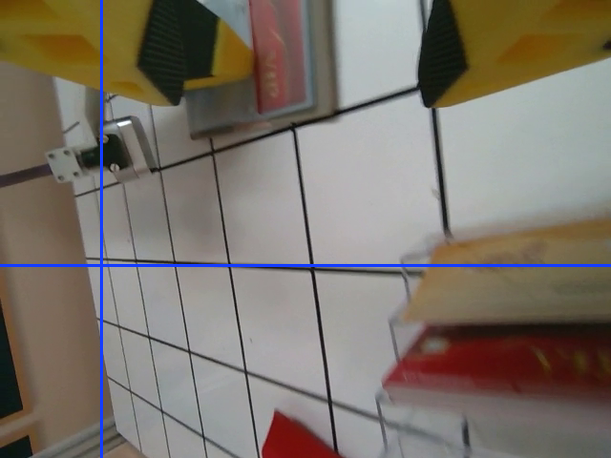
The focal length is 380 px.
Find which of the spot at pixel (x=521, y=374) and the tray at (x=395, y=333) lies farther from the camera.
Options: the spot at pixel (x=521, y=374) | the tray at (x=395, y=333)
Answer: the tray at (x=395, y=333)
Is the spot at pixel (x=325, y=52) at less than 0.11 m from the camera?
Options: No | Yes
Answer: No
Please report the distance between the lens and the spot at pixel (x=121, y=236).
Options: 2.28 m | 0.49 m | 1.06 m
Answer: 0.49 m
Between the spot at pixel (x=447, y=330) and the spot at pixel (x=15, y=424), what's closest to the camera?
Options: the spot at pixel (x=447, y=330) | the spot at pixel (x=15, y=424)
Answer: the spot at pixel (x=447, y=330)
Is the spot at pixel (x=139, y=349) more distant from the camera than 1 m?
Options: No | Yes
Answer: No
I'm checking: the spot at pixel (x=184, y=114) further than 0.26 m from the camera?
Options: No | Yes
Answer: Yes
